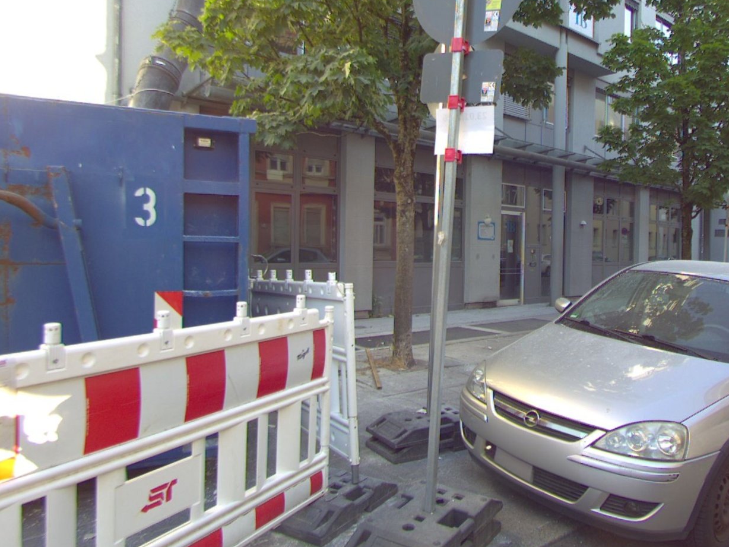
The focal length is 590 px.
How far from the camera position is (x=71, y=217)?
3.07 metres

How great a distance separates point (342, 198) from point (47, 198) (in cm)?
821

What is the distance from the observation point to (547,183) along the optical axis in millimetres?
15057

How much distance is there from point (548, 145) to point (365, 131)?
4557 mm

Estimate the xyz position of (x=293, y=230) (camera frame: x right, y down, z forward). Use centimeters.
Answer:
(-123, -75, 1066)

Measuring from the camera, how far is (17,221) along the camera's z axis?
10.2 ft

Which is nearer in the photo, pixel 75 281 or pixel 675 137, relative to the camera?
pixel 75 281

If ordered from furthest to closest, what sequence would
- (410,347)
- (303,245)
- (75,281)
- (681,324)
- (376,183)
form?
1. (376,183)
2. (303,245)
3. (410,347)
4. (681,324)
5. (75,281)

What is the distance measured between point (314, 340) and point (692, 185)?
681 cm

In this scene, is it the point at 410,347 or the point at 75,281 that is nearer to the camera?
the point at 75,281

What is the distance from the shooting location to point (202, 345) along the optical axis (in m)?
7.52

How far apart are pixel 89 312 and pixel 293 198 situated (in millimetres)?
7647

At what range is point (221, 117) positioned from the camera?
11.4 feet

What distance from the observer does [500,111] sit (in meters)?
2.64

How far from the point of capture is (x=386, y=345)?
264 inches

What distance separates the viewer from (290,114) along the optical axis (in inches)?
229

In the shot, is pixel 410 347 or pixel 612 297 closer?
pixel 612 297

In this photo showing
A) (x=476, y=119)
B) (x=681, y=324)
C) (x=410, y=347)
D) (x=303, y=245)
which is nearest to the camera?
(x=476, y=119)

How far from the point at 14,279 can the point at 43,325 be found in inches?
10.1

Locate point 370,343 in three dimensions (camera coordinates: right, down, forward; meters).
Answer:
(0.11, 0.96, 8.47)

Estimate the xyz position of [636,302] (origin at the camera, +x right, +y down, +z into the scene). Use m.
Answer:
(1.92, 0.19, 3.98)

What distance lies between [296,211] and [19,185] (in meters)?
7.63

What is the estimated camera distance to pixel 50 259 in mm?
3198
